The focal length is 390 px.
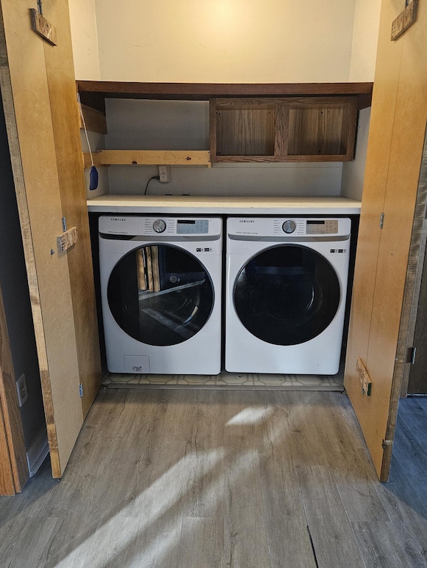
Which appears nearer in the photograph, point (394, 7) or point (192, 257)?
point (394, 7)

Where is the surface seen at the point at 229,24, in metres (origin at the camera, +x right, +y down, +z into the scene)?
(0.10, -1.60, 2.33)

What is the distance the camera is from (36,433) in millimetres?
1612

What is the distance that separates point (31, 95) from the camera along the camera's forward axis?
4.10 feet

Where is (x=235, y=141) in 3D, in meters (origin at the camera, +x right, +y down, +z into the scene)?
(0.14, -0.93, 2.48)

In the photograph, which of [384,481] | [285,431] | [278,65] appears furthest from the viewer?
[278,65]

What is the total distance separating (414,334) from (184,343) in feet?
3.87

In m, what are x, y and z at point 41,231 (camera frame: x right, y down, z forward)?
(-0.59, -0.18, 1.31)

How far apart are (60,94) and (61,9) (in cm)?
33

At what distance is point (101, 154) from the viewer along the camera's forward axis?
223 centimetres

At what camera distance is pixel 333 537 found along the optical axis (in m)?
1.29

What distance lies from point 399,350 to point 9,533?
1466 millimetres

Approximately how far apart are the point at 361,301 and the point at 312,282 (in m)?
0.29

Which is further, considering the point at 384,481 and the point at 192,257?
the point at 192,257

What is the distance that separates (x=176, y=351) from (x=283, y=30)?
205cm

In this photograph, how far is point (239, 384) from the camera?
2142mm

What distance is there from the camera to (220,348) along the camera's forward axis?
217 centimetres

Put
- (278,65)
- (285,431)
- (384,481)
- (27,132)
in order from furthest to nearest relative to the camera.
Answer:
1. (278,65)
2. (285,431)
3. (384,481)
4. (27,132)

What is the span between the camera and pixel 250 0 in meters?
2.29

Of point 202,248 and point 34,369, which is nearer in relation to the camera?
point 34,369

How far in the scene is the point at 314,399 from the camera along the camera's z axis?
2022 mm

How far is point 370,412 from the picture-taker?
1.64 meters

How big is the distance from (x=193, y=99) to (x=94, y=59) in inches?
25.6
